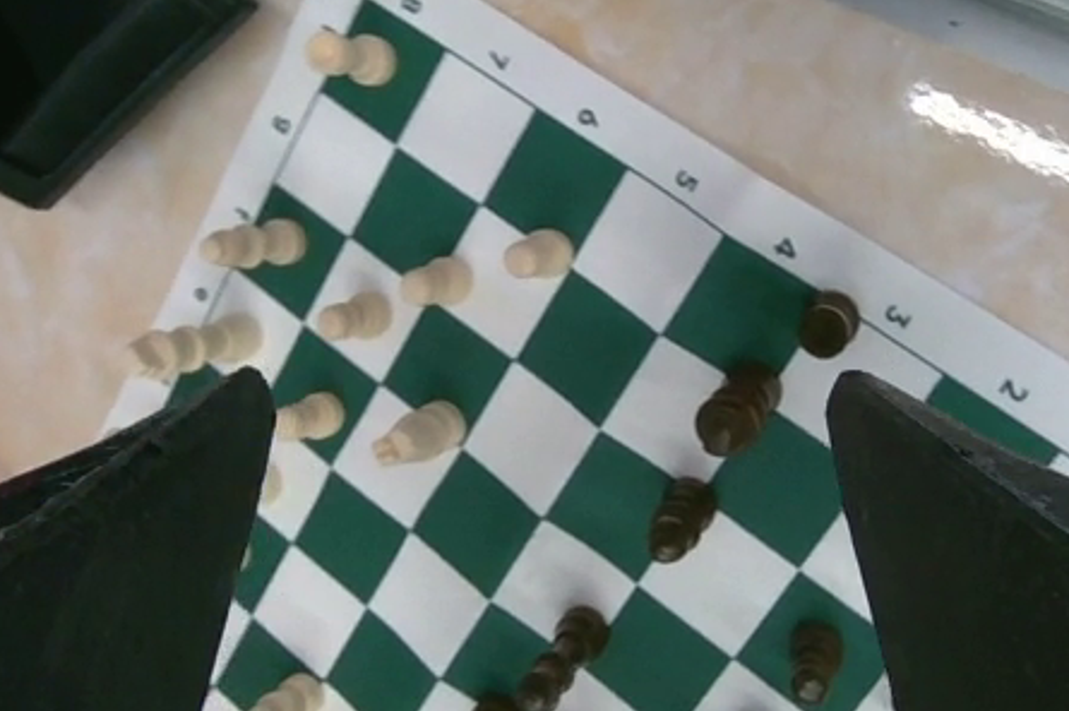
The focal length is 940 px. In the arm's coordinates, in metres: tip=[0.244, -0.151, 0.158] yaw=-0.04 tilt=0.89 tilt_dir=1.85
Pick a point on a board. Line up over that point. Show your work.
Board: at (416, 584)
Spot straight below the gripper: (731, 310)
Error right in the picture: about -0.110 m
Error up in the picture: about -0.101 m
Picture right, in the arm's axes = (cos(yaw), sin(yaw)) = (cos(-0.04), sin(-0.04)) = (0.999, -0.040)
Picture up, in the arm's axes = (-sin(yaw), cos(yaw)) = (0.040, 0.999)
Move = error right * picture right + error up * picture up = -0.110 * (0.999, -0.040) + (-0.101) * (0.040, 0.999) = (-0.114, -0.096) m
New position = tip + move = (0.244, -0.151) + (-0.114, -0.096) = (0.130, -0.247) m
Length of the move = sqrt((-0.114)^2 + (-0.096)^2) = 0.149 m
Lined up before the move (within 0.02 m)? 0.149 >= 0.02, so no
